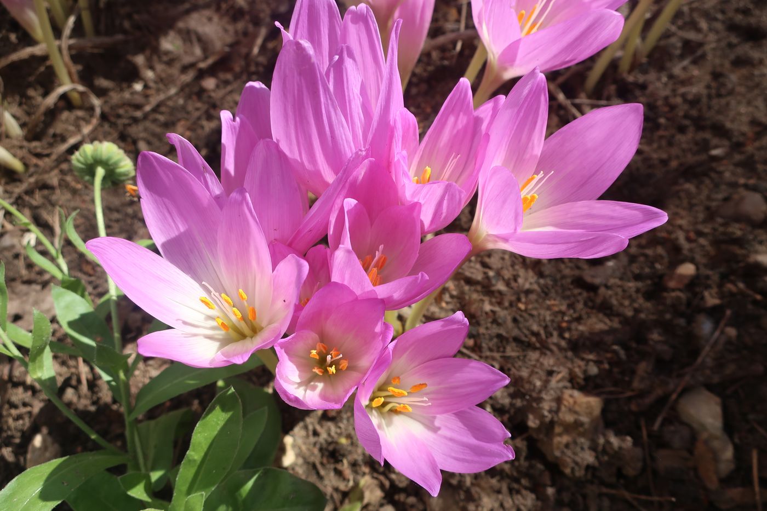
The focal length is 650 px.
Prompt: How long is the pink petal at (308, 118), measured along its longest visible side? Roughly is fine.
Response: The physical length of the pink petal at (308, 118) comes to roughly 4 cm.

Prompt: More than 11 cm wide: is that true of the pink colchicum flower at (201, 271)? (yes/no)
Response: no

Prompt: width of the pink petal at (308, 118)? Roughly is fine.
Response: Measured across, the pink petal at (308, 118) comes to 2 cm.

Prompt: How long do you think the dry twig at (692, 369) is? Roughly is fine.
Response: The length of the dry twig at (692, 369) is about 6 cm.

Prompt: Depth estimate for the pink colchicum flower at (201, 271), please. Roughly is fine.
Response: Seen from the camera, the pink colchicum flower at (201, 271) lies at a depth of 21 cm.

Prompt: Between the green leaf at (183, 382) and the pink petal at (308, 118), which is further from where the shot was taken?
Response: Between the pink petal at (308, 118) and the green leaf at (183, 382), the object deeper in the scene is the green leaf.

